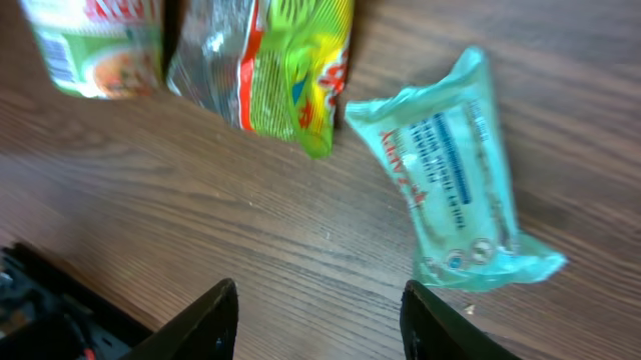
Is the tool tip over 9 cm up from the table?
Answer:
Yep.
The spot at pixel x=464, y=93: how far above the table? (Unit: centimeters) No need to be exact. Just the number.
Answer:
3
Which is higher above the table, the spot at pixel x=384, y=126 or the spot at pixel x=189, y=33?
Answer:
spot at pixel x=189, y=33
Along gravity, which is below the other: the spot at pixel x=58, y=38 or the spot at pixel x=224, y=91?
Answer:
spot at pixel x=224, y=91
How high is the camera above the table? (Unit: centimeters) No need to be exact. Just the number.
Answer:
21
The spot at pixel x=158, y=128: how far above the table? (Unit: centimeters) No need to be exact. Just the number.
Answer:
0
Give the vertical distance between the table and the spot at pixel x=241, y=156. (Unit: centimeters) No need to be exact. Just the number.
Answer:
0
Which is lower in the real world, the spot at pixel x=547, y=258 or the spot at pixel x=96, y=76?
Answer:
spot at pixel x=547, y=258
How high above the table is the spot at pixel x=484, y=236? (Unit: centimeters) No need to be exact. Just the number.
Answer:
4
